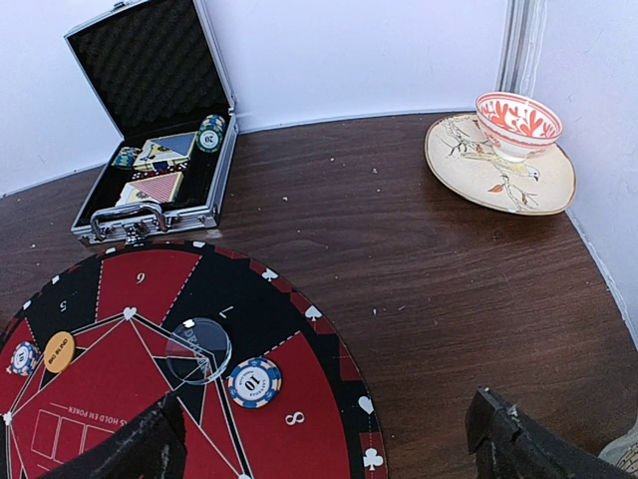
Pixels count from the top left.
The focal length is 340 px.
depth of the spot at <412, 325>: 0.270 m.
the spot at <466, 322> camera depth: 0.265 m.
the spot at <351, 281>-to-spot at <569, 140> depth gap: 0.062 m.
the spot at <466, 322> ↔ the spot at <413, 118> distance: 0.329 m.
